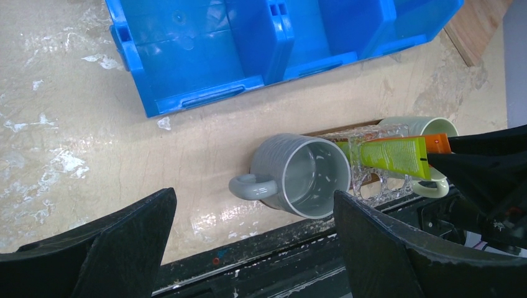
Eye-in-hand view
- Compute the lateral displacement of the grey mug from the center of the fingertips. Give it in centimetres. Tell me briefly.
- 5.2 cm right.
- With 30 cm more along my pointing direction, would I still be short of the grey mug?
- No.
